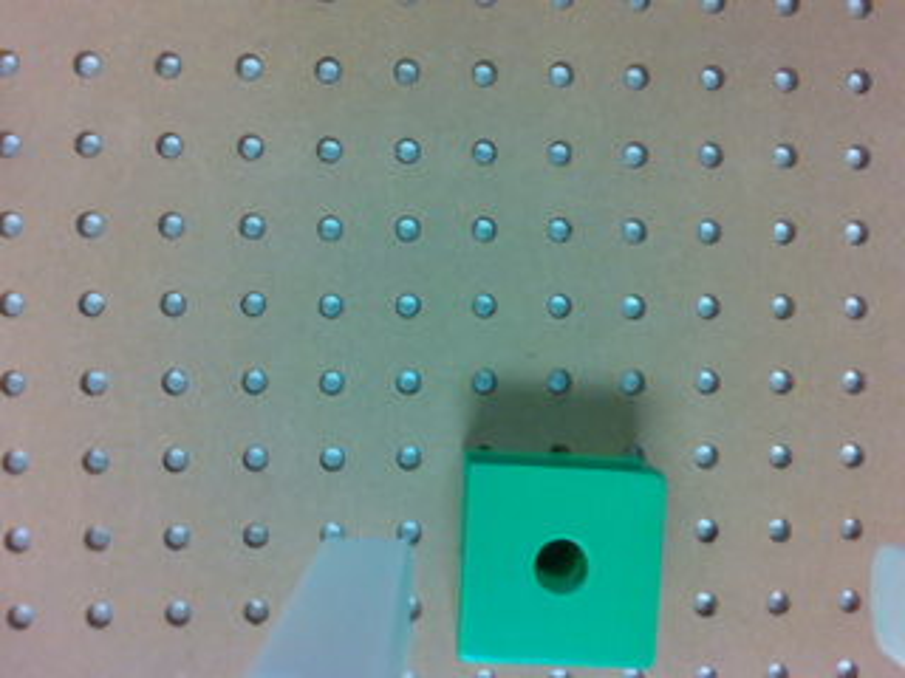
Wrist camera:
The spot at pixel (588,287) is 0.0 centimeters above the table.
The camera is 28.3 centimeters above the table.
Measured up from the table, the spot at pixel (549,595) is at 3.2 centimeters.
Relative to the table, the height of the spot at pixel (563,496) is 3.1 centimeters.
